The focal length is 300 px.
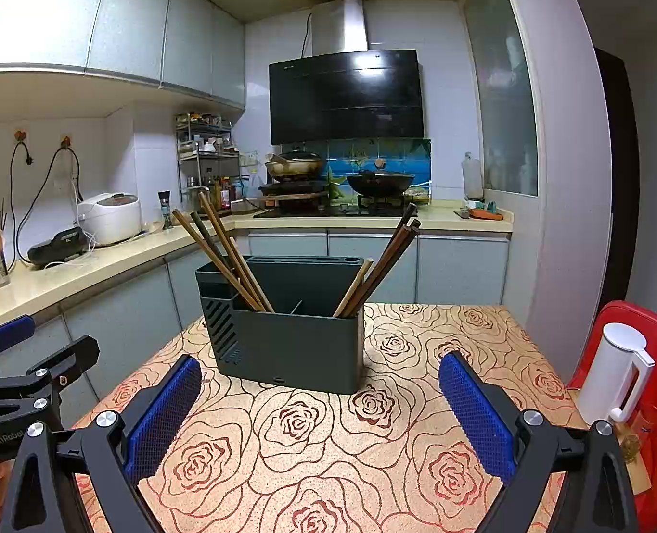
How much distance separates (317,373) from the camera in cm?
35.9

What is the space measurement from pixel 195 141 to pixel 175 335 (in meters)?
0.999

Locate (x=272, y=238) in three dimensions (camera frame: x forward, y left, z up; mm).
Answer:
(1280, 246, 123)

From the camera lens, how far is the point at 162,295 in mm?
889

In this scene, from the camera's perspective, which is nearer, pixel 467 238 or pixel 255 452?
pixel 255 452

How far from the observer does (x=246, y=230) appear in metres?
1.302

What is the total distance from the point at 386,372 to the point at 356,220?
2.726ft

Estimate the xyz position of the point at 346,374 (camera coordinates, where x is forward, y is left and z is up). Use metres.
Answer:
(0.349, -0.022, -0.133)

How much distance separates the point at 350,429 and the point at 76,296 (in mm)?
729

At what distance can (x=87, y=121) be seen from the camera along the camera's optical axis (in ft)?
3.218

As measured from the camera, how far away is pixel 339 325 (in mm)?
329

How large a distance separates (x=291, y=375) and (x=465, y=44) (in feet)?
6.257

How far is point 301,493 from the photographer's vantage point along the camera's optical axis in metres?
0.216

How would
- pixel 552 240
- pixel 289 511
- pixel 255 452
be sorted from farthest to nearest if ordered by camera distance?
pixel 552 240, pixel 255 452, pixel 289 511

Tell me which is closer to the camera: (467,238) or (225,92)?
(467,238)

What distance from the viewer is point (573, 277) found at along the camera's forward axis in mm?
737

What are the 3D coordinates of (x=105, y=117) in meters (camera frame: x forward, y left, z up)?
(1.063, 1.148, 0.793)

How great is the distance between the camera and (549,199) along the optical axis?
70.7 centimetres

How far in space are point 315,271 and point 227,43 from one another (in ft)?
5.959

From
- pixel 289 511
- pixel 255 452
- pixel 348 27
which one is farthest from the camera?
pixel 348 27

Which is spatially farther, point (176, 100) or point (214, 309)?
point (176, 100)

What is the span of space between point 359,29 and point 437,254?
136.3 centimetres

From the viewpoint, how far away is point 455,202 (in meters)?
1.541
